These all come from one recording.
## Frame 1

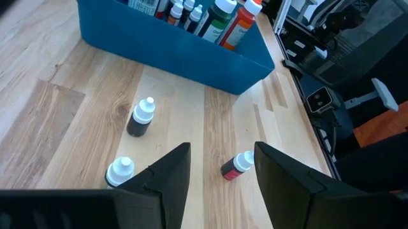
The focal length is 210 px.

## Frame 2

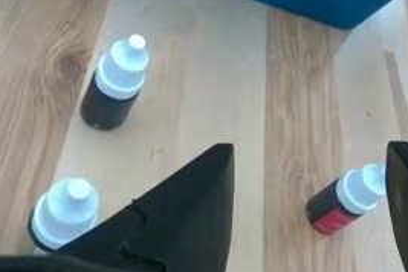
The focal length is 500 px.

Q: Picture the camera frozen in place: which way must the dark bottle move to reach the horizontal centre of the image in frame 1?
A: right
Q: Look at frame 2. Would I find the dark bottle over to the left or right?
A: left
